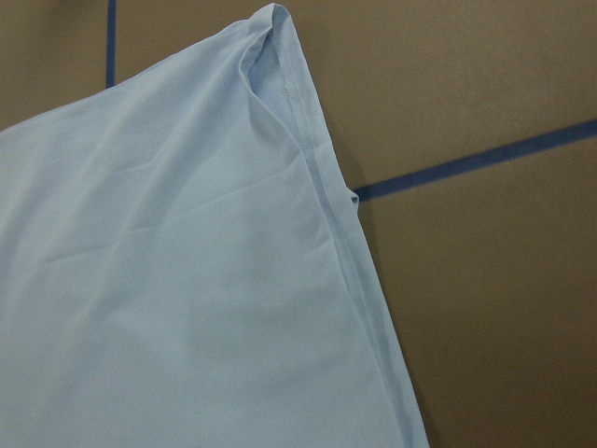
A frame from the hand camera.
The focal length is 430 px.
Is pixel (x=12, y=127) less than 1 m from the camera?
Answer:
Yes
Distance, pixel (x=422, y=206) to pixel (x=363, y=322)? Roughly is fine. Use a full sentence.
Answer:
As the crow flies, pixel (x=422, y=206) to pixel (x=363, y=322) is 0.08 m.
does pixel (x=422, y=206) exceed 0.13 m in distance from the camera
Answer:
Yes
